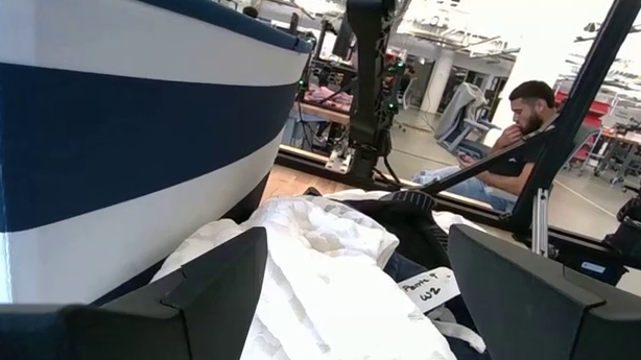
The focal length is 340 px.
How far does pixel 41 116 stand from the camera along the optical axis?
0.12 m

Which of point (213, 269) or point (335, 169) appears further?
point (335, 169)

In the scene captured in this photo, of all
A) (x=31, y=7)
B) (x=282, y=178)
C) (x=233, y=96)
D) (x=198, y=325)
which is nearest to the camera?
(x=198, y=325)

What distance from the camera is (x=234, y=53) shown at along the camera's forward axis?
0.650 ft

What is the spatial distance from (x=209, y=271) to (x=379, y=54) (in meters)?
0.60

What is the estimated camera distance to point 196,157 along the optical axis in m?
0.21

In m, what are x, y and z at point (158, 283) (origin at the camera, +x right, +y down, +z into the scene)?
(-0.033, 0.021, 0.069)

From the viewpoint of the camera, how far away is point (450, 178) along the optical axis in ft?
2.62

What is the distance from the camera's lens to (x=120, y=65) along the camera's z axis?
13.5cm

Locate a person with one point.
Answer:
(519,122)

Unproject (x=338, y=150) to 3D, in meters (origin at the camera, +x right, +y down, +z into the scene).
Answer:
(0.045, -0.072, 0.832)

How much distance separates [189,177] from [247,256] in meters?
0.14

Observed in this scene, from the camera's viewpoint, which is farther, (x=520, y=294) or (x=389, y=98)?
(x=389, y=98)

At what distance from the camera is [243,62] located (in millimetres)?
210

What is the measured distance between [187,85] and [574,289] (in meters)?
0.18

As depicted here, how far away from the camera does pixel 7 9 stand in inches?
3.94

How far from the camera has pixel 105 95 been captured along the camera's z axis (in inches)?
5.33

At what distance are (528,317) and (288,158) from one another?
0.74 m

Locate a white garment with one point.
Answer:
(321, 272)
